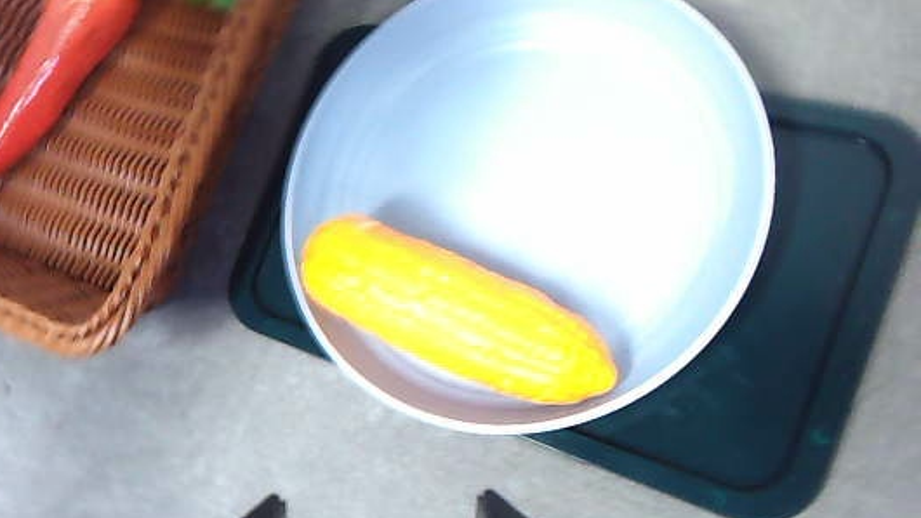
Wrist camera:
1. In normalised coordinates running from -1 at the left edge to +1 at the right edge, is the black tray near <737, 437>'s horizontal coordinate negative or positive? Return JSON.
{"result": "positive"}
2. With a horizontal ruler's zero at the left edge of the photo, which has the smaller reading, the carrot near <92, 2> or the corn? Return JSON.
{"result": "the carrot"}
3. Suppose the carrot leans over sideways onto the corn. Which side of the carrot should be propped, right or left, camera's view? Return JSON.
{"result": "right"}
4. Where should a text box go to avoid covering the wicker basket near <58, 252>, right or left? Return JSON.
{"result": "right"}
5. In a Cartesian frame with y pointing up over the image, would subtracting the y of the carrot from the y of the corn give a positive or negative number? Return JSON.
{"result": "negative"}
